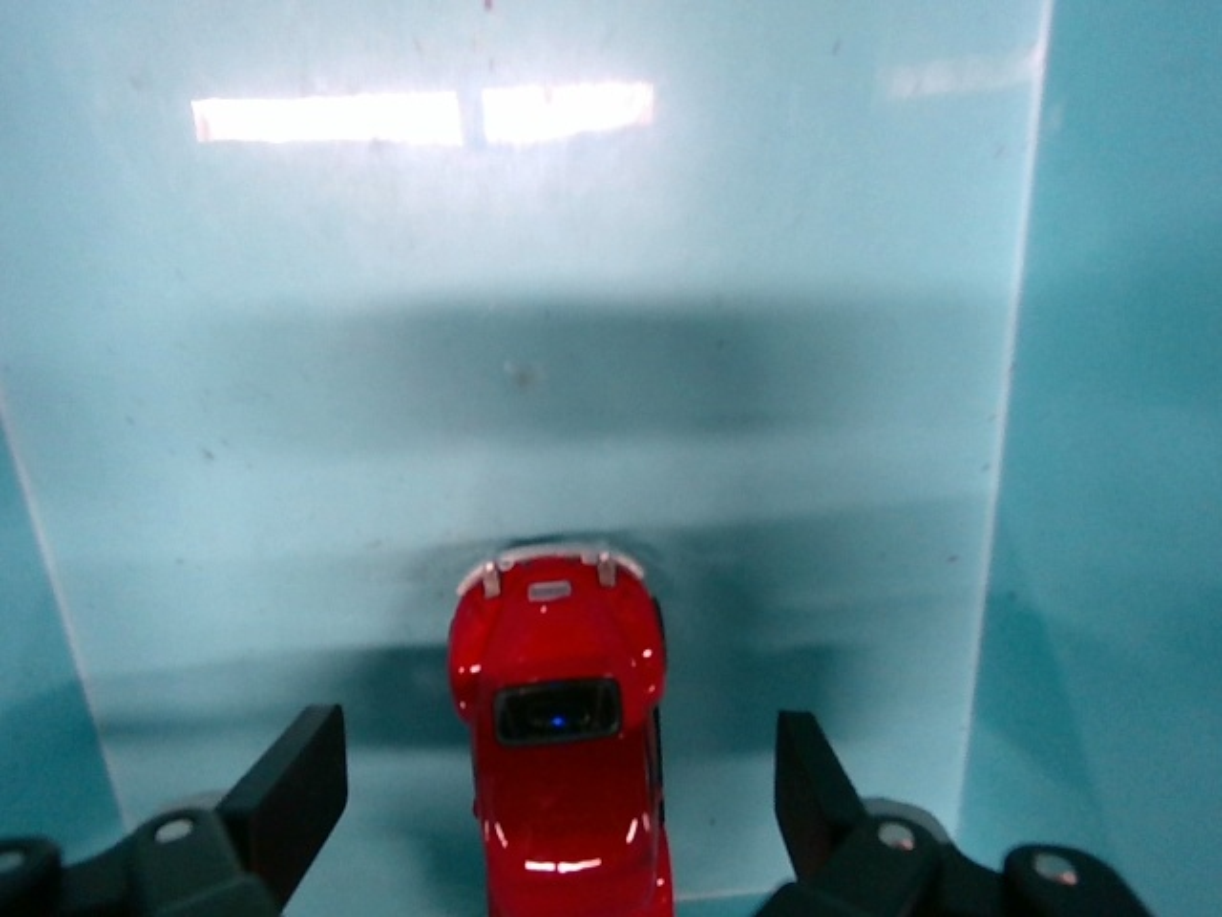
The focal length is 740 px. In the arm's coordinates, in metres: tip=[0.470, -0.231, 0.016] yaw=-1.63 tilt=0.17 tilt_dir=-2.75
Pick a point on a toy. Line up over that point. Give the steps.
Toy: pixel (560, 744)
Going straight down, the gripper lands at: (567, 730)
Gap right in the image ≈ -0.002 m
Gap up in the image ≈ 0.010 m
Image right, in the arm's axes = (cos(yaw), sin(yaw)) = (cos(-1.63), sin(-1.63)) = (-0.059, -0.998)
Image up, in the arm's axes = (-sin(yaw), cos(yaw)) = (0.998, -0.059)
Move = gap right × image right + gap up × image up = -0.002 × (-0.059, -0.998) + 0.010 × (0.998, -0.059) = (0.010, 0.001) m
Goal = tip + move = (0.470, -0.231) + (0.010, 0.001) = (0.480, -0.230) m
Distance to move = √(0.010² + 0.001²) = 0.010 m
Lined up before moving (within 0.02 m)? 0.010 < 0.02, so yes
